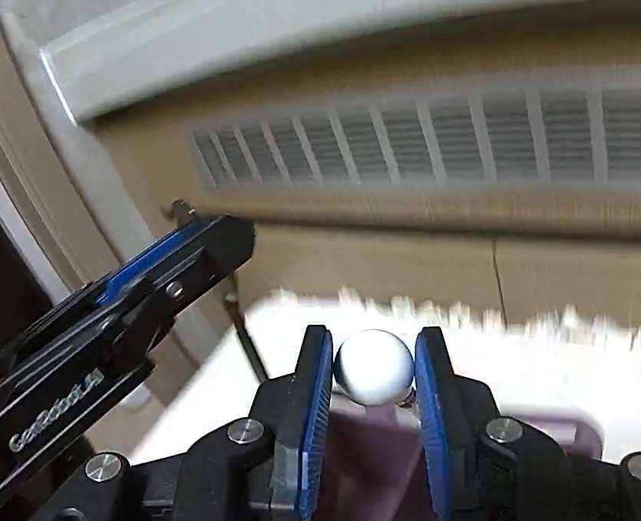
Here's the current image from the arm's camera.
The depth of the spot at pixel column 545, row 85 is 9.2 inches.
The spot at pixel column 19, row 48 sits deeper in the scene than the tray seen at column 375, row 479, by 6.9 inches.
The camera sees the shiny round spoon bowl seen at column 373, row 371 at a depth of 4.5 inches.
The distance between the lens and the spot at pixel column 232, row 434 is 3.2 inches.
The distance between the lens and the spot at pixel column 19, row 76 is 18.8 inches.
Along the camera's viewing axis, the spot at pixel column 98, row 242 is 23.4 inches out.
